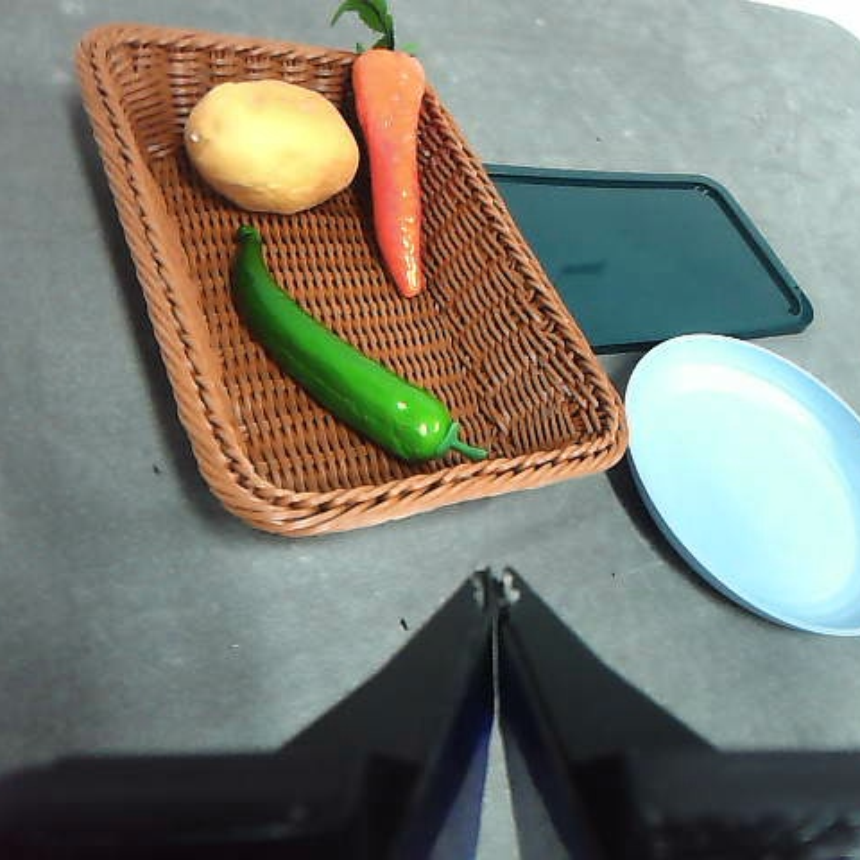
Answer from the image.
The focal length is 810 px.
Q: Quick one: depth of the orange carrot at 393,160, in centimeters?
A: around 43.3 cm
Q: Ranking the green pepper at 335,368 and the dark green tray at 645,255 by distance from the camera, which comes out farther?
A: the dark green tray
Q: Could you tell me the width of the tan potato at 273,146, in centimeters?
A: around 8.5 cm
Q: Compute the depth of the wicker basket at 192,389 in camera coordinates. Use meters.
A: around 0.308 m
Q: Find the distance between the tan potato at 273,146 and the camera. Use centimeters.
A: around 39.3 cm
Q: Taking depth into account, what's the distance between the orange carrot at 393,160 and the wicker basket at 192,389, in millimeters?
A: around 189 mm
